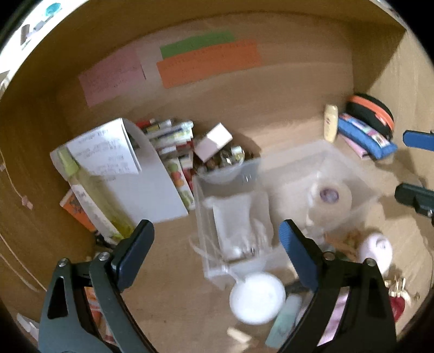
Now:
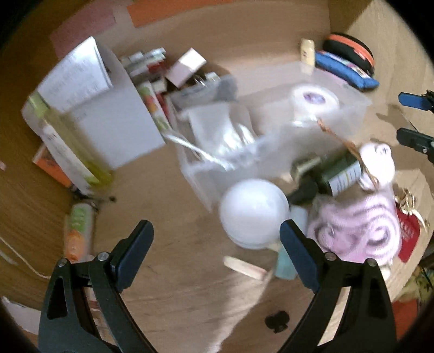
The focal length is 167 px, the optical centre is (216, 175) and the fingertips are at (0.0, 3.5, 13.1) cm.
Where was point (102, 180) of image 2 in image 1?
[124, 234]
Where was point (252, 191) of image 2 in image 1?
[258, 283]
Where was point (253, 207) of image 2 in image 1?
[256, 296]
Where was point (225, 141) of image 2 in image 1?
[242, 239]
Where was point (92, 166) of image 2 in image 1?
[115, 220]
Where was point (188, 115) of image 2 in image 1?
[212, 207]
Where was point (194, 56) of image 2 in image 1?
[222, 132]
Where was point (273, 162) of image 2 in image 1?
[281, 258]
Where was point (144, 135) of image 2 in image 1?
[168, 205]
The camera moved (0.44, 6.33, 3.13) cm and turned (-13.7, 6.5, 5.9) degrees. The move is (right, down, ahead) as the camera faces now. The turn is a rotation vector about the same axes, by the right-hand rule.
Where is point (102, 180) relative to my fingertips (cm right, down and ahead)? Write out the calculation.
Same point in image 1: (124, 234)
Lens distortion: too large to triangulate
Depth ≈ 24.5 cm
Right of the camera ≈ -20.2 cm
Down from the camera ≈ 0.9 cm
Offset = (right, down, depth) − fingertips = (-20.2, 0.9, 24.5) − (0.0, 3.5, 13.1) = (-20.2, -2.6, 11.4) cm
Between the fingers? no
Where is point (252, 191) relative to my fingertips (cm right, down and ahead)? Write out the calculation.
Same point in image 1: (258, 283)
Lens distortion: too large to triangulate
Depth ≈ 15.5 cm
Right of the camera = (x − centre x) × depth ÷ focal length = (252 − 216) × 15.5 ÷ 167 = 3.3 cm
Down from the camera = (y − centre y) × depth ÷ focal length = (191 − 175) × 15.5 ÷ 167 = 1.5 cm
Offset = (right, down, depth) − fingertips = (3.3, 1.5, 15.5) − (0.0, 3.5, 13.1) = (3.3, -2.0, 2.4) cm
Between the fingers? no
